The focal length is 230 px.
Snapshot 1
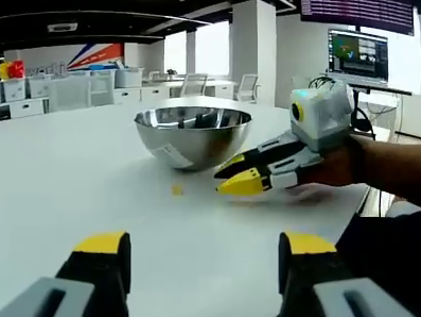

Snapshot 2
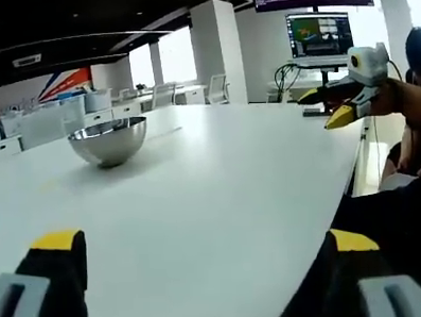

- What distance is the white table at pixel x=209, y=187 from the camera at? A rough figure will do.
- Estimated at 0.3 m.
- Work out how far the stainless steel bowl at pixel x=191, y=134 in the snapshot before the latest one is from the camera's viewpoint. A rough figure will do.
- Roughly 0.3 m from the viewpoint.
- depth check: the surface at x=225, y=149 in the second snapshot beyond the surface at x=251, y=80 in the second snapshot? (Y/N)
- N
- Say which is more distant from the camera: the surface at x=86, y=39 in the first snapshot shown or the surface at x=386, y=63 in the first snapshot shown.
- The surface at x=86, y=39 in the first snapshot shown.
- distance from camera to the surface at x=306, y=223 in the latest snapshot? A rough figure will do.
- Depth: 0.2 m.
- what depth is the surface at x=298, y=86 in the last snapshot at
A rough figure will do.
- It's 2.2 m away.
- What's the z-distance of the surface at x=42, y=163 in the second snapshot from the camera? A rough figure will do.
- Estimated at 0.6 m.
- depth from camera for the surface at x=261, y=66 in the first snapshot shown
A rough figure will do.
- Close to 4.3 m.
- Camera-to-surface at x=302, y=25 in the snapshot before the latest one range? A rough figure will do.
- Its depth is about 4.1 m.
